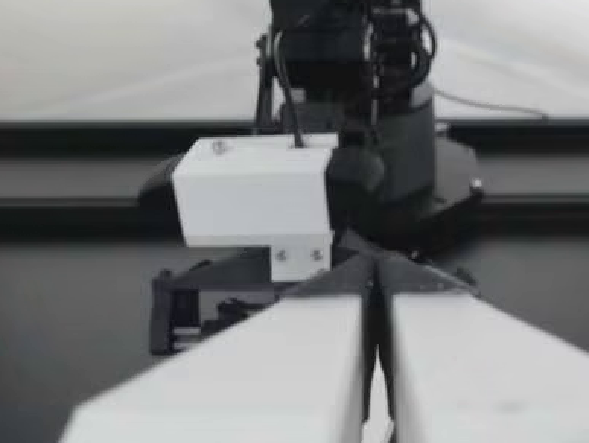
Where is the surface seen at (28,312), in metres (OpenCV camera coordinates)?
(-0.179, 0.062, 0.676)

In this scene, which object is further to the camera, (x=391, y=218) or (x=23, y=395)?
(x=391, y=218)

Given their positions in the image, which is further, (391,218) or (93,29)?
(93,29)

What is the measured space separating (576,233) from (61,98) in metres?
0.553

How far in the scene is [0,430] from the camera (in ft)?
1.859

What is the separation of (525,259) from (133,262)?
0.946ft

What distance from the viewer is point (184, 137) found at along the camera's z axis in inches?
35.99

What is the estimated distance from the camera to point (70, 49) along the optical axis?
1.000 metres

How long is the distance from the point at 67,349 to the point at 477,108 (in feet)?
1.666

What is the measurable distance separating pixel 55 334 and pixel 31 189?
23.4 cm

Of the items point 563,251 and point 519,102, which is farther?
point 519,102

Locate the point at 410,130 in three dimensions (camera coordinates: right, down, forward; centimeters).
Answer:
(8.7, -6.9, 72.6)

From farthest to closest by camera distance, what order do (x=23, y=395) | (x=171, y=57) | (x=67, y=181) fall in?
(x=171, y=57) > (x=67, y=181) > (x=23, y=395)

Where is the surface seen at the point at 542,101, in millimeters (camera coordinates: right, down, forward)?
(250, -122, 965)

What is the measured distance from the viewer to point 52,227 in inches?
30.91

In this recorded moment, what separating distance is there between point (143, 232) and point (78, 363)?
6.75 inches

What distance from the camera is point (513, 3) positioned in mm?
966

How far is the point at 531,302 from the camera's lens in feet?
2.132

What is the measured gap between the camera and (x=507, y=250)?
2.343 feet

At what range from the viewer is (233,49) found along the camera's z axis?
3.345 feet

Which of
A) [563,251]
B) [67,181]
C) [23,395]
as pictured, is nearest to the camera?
[23,395]

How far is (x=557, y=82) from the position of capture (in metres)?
0.981

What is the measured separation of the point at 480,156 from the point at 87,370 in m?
0.419
